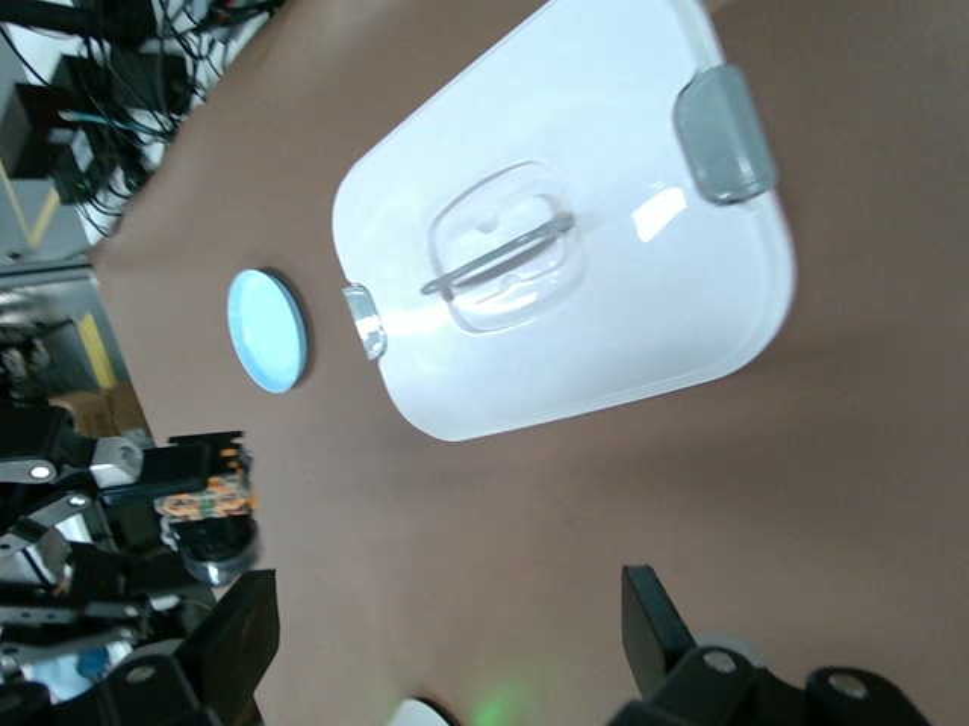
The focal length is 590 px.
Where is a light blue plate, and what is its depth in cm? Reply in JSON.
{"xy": [267, 328], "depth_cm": 87.4}
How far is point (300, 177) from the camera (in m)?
0.750
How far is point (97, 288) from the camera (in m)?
1.288
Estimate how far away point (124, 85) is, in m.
0.930
